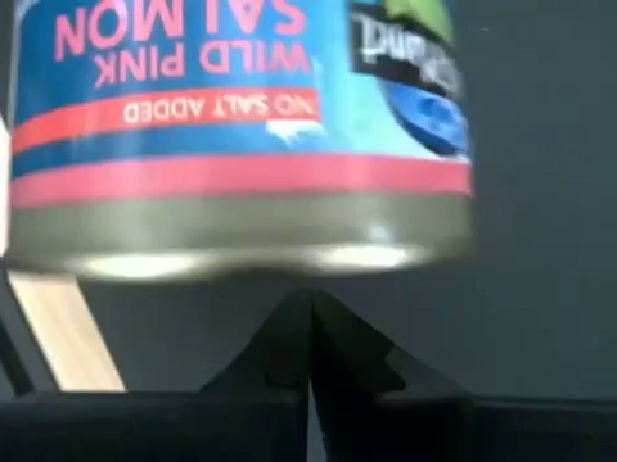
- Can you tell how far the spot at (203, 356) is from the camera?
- Approximately 13.2 cm.
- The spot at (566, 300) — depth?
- That's 15.0 cm.
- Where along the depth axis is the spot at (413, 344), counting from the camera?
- It's roughly 14.3 cm from the lens.
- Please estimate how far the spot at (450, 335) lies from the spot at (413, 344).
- My estimate is 1.3 cm.
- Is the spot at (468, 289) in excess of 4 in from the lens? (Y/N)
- Y
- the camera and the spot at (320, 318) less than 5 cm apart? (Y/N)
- N
